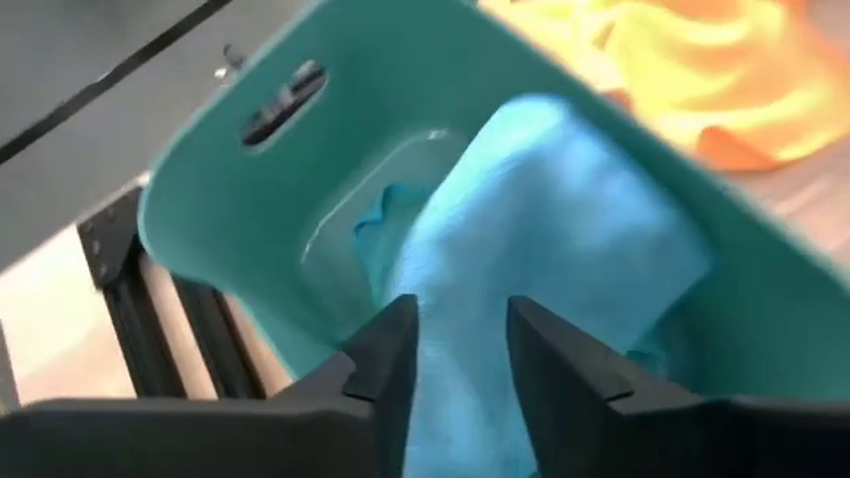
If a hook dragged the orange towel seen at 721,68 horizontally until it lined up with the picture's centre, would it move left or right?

left

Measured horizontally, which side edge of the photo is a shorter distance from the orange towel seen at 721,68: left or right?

right

